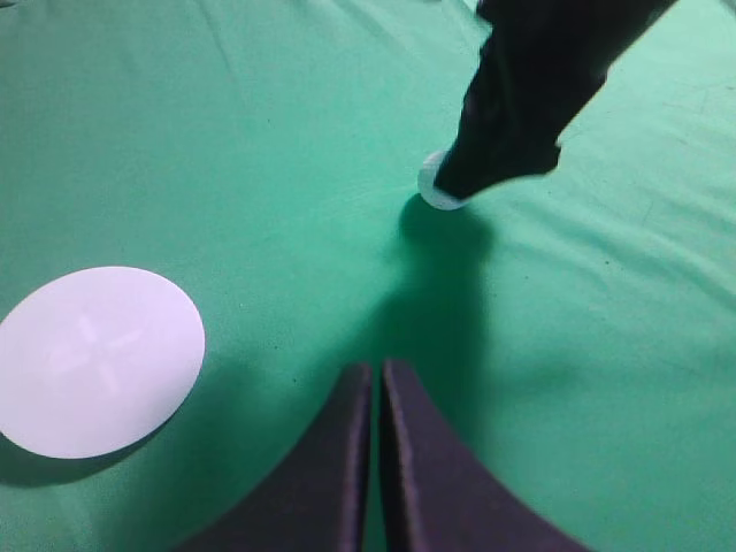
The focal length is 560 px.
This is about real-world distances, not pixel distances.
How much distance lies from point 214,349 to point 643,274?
0.268 metres

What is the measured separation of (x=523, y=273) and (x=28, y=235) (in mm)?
332

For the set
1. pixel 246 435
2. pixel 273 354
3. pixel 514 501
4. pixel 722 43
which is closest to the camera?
pixel 514 501

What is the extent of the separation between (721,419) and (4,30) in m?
0.635

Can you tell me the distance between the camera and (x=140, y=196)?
0.405 metres

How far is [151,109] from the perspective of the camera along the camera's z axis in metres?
0.456

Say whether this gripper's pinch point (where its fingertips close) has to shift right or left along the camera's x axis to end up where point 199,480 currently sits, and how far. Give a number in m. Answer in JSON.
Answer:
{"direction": "left", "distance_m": 0.089}

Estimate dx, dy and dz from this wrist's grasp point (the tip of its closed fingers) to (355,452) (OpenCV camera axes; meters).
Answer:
(-0.004, -0.003, -0.038)

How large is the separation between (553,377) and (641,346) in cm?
5.6

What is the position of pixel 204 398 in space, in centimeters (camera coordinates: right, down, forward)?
(-9.2, 8.0, 32.0)

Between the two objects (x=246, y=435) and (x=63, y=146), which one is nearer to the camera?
(x=246, y=435)

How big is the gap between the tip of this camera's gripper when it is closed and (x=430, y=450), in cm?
3.8

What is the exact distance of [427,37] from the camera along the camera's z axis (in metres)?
0.497

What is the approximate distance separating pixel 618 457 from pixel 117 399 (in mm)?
270

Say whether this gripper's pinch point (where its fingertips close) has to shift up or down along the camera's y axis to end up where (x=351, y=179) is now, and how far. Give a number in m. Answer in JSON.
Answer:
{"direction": "up", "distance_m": 0.087}

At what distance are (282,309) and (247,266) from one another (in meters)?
0.042

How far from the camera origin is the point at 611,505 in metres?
0.283

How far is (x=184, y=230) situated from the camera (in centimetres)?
38.7

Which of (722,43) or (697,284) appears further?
(722,43)

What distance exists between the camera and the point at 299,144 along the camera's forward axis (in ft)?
1.410

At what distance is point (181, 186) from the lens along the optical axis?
40.9 cm

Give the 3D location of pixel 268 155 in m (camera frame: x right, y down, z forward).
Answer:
(-0.074, -0.076, 0.424)

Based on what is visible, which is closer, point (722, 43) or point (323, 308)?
point (323, 308)

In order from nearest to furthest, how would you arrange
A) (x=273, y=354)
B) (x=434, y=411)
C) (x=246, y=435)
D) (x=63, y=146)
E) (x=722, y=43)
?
(x=434, y=411) → (x=246, y=435) → (x=273, y=354) → (x=63, y=146) → (x=722, y=43)

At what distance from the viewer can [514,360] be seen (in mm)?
327

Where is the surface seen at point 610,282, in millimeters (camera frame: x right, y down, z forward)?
(151, 16, 354)

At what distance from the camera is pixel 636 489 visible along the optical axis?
0.287 meters
